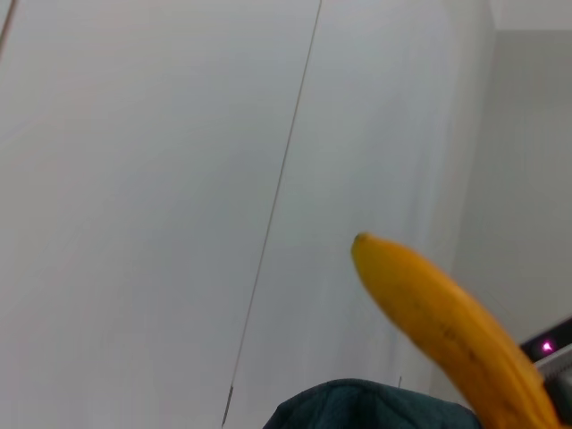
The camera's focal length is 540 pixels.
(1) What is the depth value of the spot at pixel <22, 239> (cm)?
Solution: The spot at pixel <22, 239> sits 37.7 centimeters from the camera.
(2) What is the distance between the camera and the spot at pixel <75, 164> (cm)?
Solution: The z-distance from the camera to the spot at pixel <75, 164> is 40.6 centimeters.
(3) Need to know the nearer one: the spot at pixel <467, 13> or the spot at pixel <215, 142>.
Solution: Between the spot at pixel <215, 142> and the spot at pixel <467, 13>, the nearer to the camera turns out to be the spot at pixel <215, 142>.
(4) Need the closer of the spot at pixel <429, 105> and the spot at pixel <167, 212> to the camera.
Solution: Between the spot at pixel <167, 212> and the spot at pixel <429, 105>, the nearer to the camera turns out to be the spot at pixel <167, 212>.
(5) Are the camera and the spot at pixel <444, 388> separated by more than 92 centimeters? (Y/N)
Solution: Y.
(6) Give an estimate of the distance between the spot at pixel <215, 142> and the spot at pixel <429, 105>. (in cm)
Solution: The vector from the spot at pixel <215, 142> to the spot at pixel <429, 105> has a length of 76.3 centimeters.
